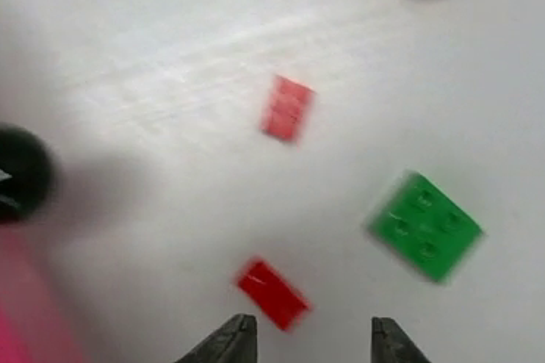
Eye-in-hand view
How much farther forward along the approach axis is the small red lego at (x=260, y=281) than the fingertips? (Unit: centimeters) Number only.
7.7
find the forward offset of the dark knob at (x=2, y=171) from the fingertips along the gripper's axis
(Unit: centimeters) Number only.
4.3
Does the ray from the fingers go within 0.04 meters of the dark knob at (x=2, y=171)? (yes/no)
No
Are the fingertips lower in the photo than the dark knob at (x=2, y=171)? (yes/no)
Yes
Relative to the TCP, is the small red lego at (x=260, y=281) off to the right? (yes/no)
No
